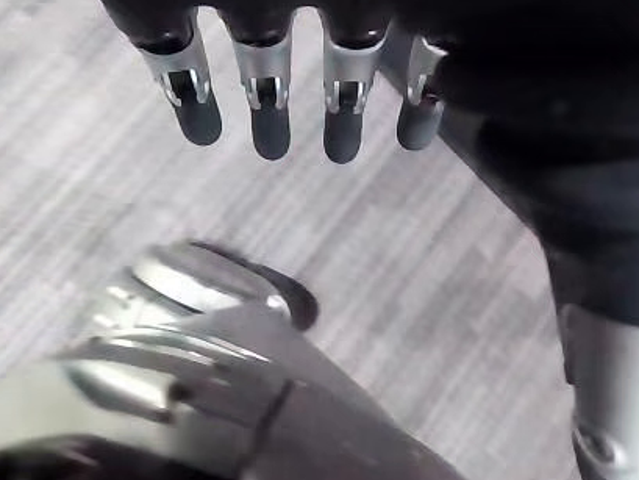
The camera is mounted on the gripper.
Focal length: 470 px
From this vantage point, how far off is pixel (105, 254)?
A) 13.0 centimeters
B) 55.7 centimeters
C) 26.9 centimeters
D) 115.6 centimeters
B)
Depth reading at pixel (463, 250)?
A) 96.8 centimeters
B) 66.2 centimeters
C) 206.9 centimeters
D) 141.5 centimeters
B)
what depth is pixel (560, 143) at
A) 6.4 centimeters
B) 3.2 centimeters
A)
How much extra depth does pixel (289, 271) have over pixel (67, 474)?
A) 155.2 centimeters
B) 284.0 centimeters
C) 46.3 centimeters
D) 84.8 centimeters
C)
Check whether the distance from the camera to pixel (14, 249) is below 100 centimeters.
A) No
B) Yes
B)
i need the depth for pixel (374, 207)
A) 127.9 centimeters
B) 63.7 centimeters
C) 181.3 centimeters
D) 90.3 centimeters
B)
